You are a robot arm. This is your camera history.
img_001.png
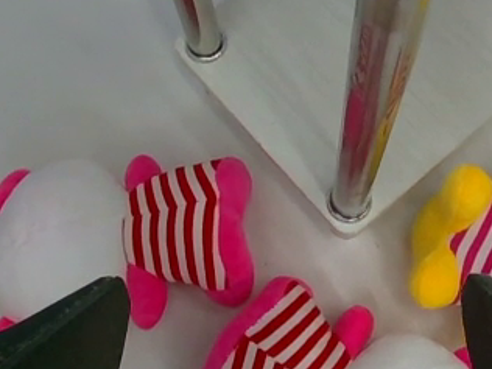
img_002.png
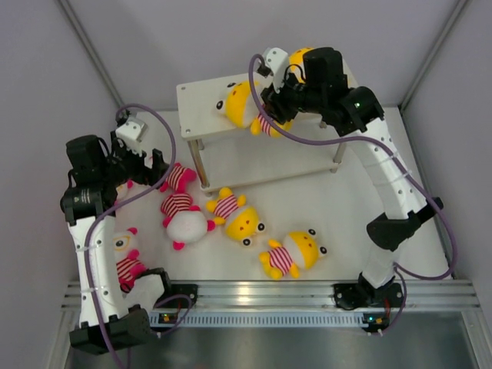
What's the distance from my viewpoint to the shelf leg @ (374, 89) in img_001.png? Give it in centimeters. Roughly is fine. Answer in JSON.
{"answer_cm": 23}
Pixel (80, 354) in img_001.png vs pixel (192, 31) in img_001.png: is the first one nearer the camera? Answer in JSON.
{"answer": true}
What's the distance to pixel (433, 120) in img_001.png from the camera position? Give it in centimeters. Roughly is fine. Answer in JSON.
{"answer_cm": 42}
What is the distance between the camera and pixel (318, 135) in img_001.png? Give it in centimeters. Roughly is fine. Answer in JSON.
{"answer_cm": 43}
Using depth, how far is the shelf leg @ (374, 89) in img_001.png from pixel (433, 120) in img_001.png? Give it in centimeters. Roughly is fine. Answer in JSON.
{"answer_cm": 21}
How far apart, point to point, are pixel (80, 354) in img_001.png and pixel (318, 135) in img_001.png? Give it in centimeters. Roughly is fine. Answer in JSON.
{"answer_cm": 33}
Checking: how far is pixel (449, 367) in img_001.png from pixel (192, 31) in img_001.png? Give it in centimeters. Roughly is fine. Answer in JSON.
{"answer_cm": 28}
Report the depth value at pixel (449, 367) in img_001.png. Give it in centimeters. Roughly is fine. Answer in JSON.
{"answer_cm": 37}
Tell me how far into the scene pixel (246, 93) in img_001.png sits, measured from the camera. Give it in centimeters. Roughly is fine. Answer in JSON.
{"answer_cm": 44}
